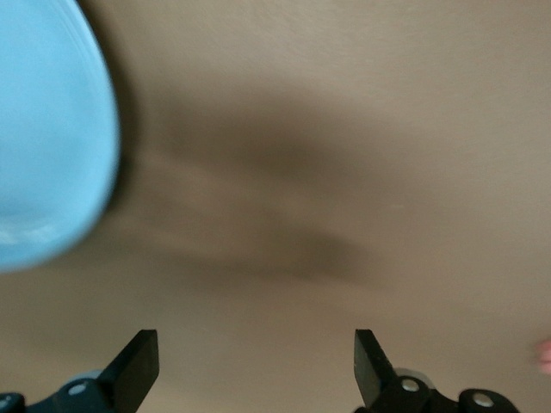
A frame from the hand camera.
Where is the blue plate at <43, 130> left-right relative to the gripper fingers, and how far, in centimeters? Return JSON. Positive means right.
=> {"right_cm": -12.5}
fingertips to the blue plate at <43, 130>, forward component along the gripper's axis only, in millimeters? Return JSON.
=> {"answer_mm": 35}
